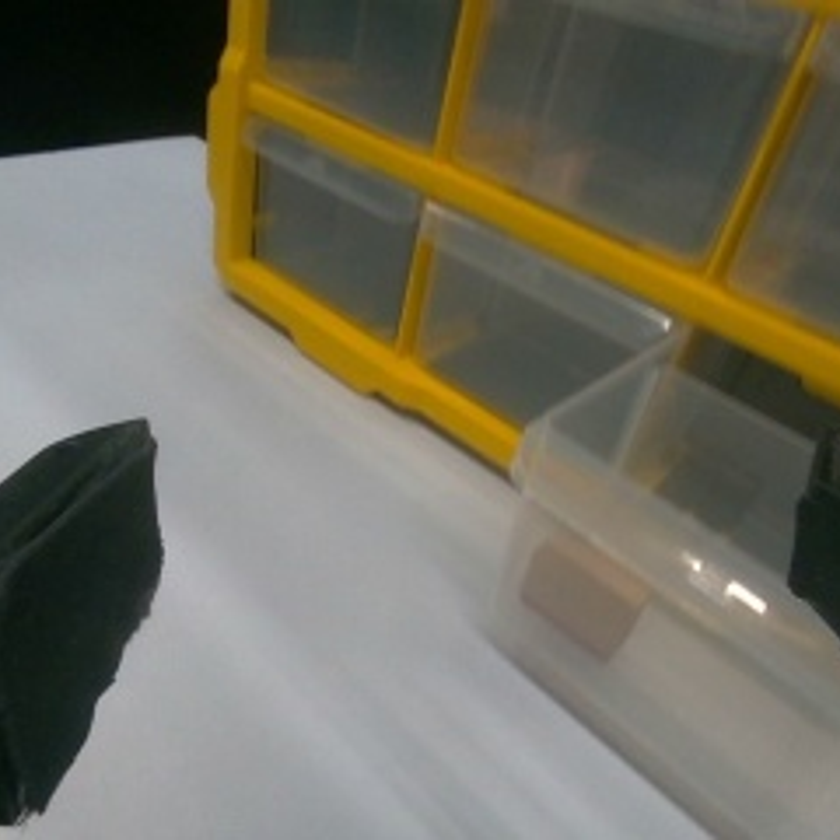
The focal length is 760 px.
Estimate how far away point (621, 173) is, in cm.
26.5
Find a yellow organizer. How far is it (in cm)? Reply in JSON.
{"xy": [834, 173], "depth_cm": 22.0}
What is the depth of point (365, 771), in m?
0.225
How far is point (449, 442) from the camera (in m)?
0.361
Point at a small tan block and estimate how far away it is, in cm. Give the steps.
Position in the image: (586, 593)
Edges: (534, 559), (630, 623)
Apparent size = sqrt((630 - 534)^2 + (623 - 559)^2) = 115 px
Real size ≈ 3.2 cm
Distance = focal length * real size / apparent size = 760 * 3.2 / 115 = 21.1 cm
